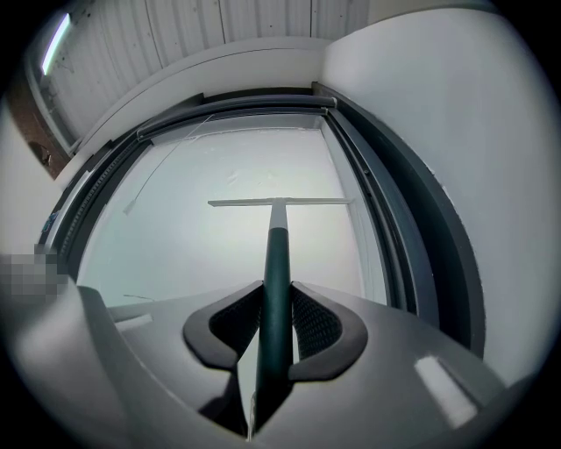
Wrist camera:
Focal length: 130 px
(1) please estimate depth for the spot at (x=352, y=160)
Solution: About 8.3in
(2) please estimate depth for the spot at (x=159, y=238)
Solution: About 8.0in
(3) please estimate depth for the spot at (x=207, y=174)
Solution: About 11.3in
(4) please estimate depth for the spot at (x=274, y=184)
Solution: About 10.2in
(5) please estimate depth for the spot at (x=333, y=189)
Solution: About 9.9in
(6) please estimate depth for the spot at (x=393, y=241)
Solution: About 4.7in
